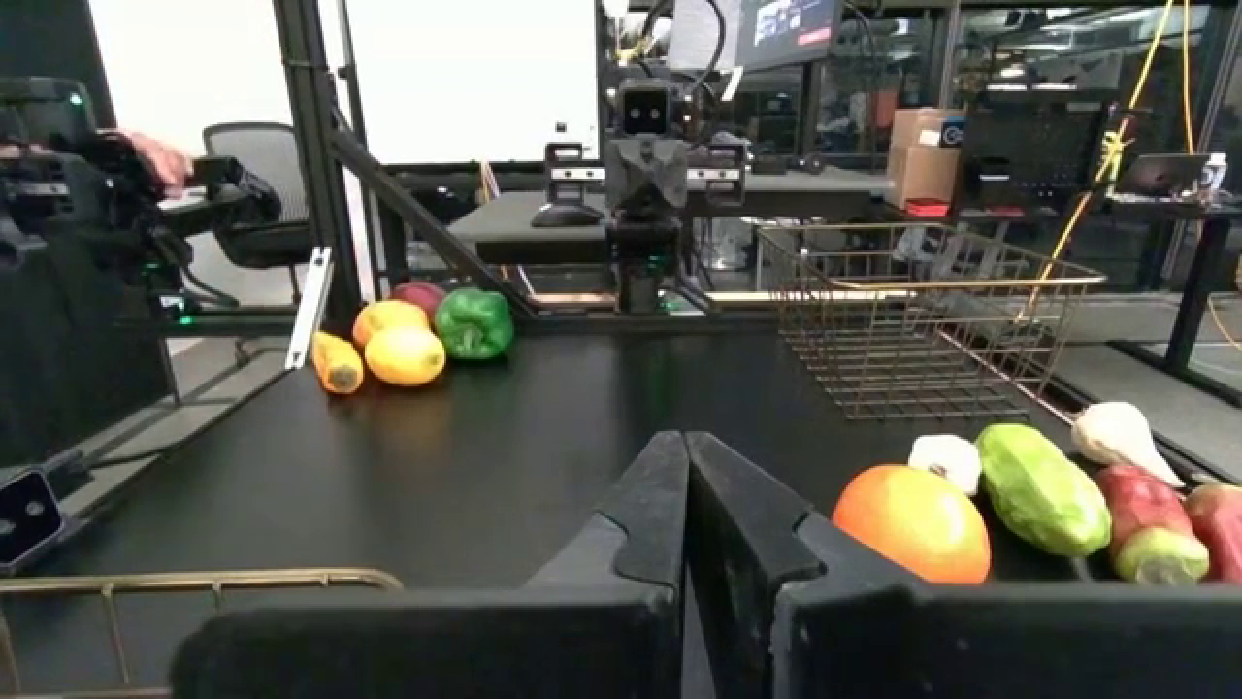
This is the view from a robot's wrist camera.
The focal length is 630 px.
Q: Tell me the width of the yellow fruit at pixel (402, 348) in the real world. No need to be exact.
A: 3 inches
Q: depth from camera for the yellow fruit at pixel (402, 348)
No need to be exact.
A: 23 inches
